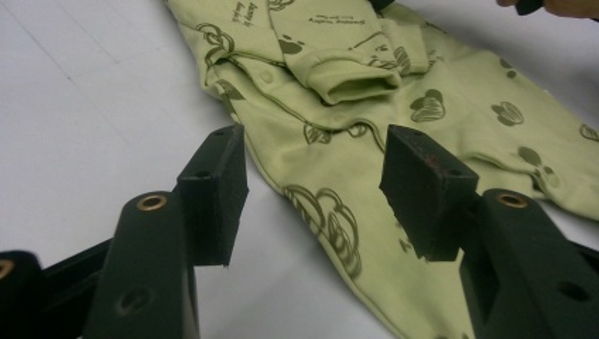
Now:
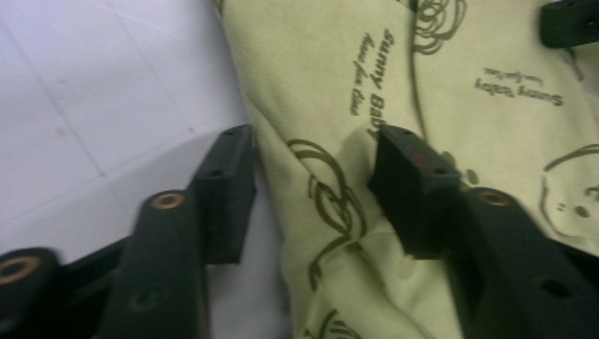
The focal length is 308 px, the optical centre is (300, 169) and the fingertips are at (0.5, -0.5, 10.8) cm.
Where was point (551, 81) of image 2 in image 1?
[359, 16]
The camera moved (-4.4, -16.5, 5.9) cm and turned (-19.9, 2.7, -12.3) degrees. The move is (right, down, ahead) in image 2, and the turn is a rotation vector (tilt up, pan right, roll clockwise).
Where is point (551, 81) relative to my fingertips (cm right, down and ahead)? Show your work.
Match in image 1: (359, 16)
Lens distortion: small
With the camera's turn undone = (359, 16) rotated by (19.9, -2.7, 12.3) degrees = (411, -127)
Parallax in y = -127 − 81 = -208 px
Pixels from centre = -127 − 169 = -296 px
Depth = (focal length × move down − pixels from centre × move ahead) ÷ parallax = (308 × (-16.5) − (-296) × 5.9) ÷ (-208) = (-5082 − (-1746.4)) ÷ (-208) = -3335.6 ÷ (-208) = 16.0 cm
Right of the camera ≈ 13.2 cm
Down from the camera ≈ -4.7 cm
Offset = (right, down, depth) − fingertips = (13.2, -4.7, 16.0) − (0.5, -0.5, 10.8) = (12.7, -4.2, 5.2) cm
Would the fingertips close on that exact spot? no
